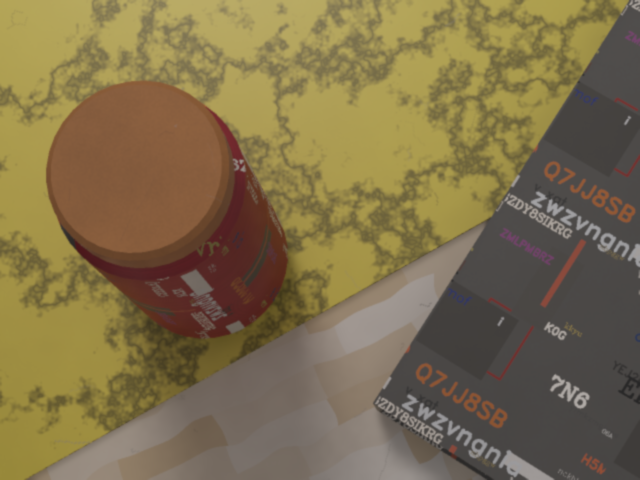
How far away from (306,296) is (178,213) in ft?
0.457

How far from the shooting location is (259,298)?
0.644 m

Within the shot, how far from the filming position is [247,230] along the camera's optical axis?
1.895 feet

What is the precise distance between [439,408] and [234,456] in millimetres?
81

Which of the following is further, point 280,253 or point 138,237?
point 280,253

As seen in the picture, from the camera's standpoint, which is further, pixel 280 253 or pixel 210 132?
pixel 280 253

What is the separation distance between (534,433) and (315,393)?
0.085m

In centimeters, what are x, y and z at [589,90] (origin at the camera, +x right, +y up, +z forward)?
(9.9, 5.5, 65.6)

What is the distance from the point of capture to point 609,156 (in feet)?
2.131

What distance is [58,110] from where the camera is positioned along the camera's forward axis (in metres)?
0.697

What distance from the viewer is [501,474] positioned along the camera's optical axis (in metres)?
0.629

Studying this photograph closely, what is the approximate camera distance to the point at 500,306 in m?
0.642

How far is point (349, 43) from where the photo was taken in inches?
27.20

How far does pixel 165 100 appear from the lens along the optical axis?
54.8 centimetres

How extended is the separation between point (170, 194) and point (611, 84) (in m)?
0.195

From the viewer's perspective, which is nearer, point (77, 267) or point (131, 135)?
point (131, 135)

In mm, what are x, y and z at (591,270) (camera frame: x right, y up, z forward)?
(97, -11, 641)
